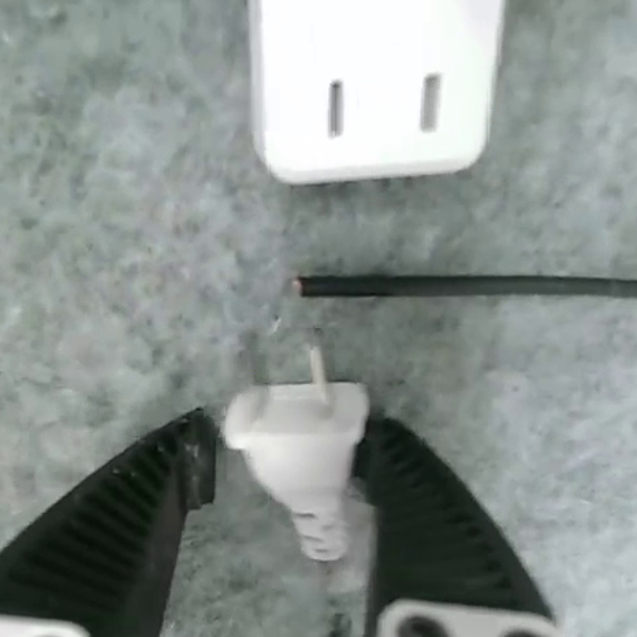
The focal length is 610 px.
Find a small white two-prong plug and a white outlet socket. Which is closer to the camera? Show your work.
Small white two-prong plug: pixel (298, 440), depth ≈ 10.9 cm
White outlet socket: pixel (371, 85), depth ≈ 7.7 cm
Depths: 7.7 < 10.9
Closer to the camera: white outlet socket
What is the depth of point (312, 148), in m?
0.080
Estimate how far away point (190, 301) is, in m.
0.108
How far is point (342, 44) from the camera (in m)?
0.075
